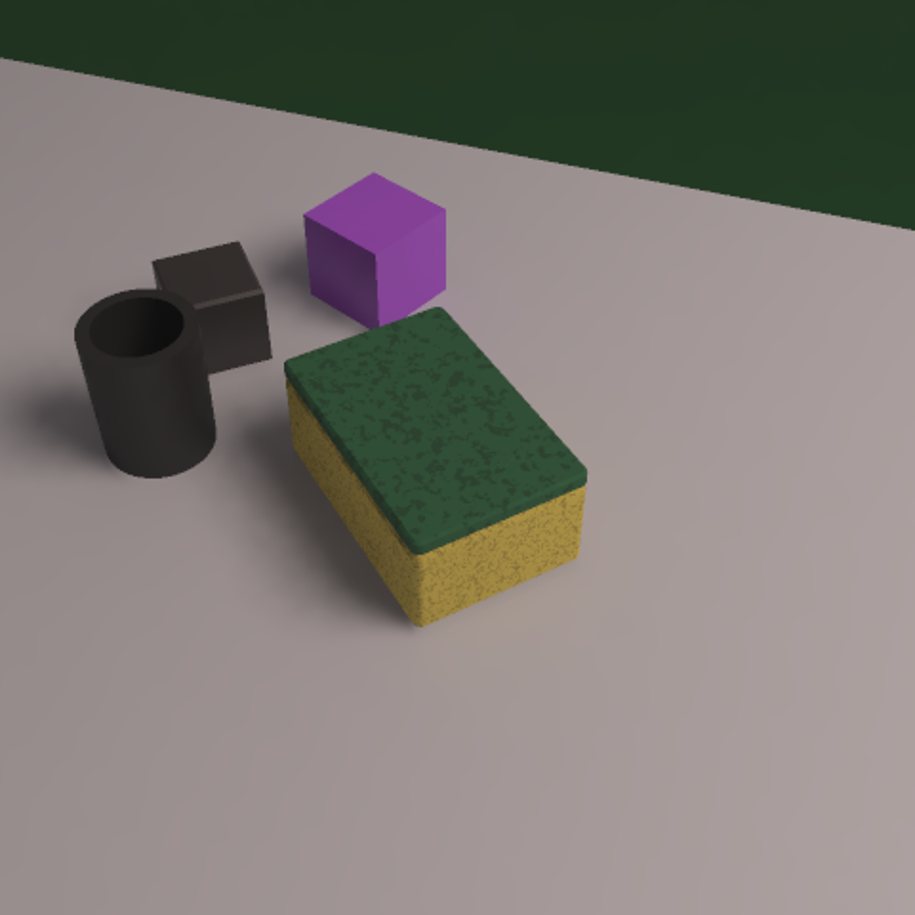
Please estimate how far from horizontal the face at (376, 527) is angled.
Approximately 89°
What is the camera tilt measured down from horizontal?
Approximately 45°
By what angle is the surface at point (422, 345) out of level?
Approximately 0°
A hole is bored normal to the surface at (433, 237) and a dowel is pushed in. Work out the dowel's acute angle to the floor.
Approximately 0°
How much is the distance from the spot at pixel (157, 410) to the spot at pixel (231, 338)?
Approximately 6 centimeters
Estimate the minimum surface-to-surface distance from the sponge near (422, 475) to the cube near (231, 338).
Approximately 4 centimeters
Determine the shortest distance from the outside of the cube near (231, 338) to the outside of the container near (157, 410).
Approximately 1 centimeter
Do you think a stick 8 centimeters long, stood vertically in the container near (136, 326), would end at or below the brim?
No
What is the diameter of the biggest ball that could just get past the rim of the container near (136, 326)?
Approximately 3 centimeters
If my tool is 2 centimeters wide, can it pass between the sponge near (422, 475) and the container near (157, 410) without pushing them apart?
Yes
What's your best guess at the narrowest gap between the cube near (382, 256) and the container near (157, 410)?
Approximately 7 centimeters
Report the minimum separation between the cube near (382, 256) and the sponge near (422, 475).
Approximately 4 centimeters
